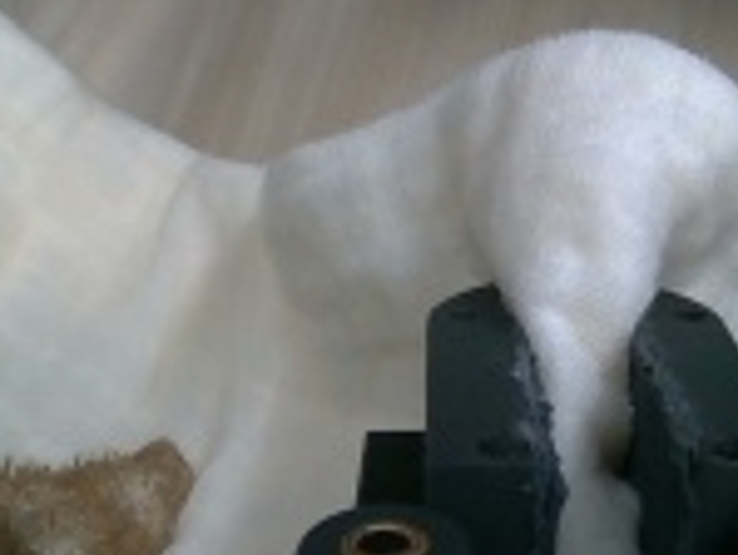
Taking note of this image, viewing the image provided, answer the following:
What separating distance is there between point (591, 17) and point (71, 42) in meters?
0.134

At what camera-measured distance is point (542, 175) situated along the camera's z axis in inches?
4.34

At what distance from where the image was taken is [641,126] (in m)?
0.111

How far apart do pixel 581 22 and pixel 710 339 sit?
206 mm

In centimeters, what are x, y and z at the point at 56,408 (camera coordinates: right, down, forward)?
(-3.7, 1.6, 13.3)

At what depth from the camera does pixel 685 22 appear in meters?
0.286

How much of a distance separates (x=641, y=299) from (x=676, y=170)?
0.016 m

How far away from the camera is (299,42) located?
0.913 ft

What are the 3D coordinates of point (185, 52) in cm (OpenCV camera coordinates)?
(-4.5, -5.6, 27.6)

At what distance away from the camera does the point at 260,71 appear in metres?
0.273

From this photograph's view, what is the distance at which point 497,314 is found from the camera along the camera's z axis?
0.352 feet

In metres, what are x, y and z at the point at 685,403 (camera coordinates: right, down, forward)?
(0.025, 0.010, 0.084)

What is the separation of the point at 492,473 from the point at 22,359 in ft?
0.253

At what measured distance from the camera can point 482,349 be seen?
0.318 ft

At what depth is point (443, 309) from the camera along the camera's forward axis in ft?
0.359

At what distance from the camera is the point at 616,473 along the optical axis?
0.093 metres
